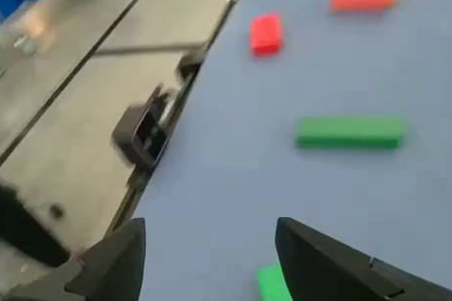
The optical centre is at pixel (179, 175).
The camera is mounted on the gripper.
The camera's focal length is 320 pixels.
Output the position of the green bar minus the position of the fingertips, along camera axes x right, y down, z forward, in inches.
(4.9, -2.1, 5.6)

